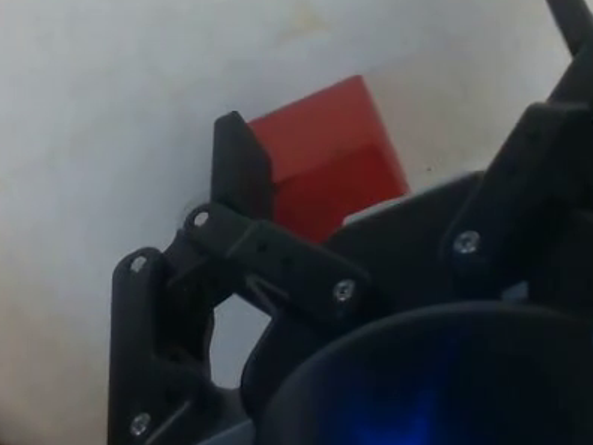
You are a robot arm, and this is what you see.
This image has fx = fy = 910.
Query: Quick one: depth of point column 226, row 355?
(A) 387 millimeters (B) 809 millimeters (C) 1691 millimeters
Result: (A) 387 millimeters
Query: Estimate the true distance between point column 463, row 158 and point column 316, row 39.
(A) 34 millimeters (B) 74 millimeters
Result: (B) 74 millimeters
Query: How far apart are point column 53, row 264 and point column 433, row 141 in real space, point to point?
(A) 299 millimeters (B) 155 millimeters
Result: (B) 155 millimeters
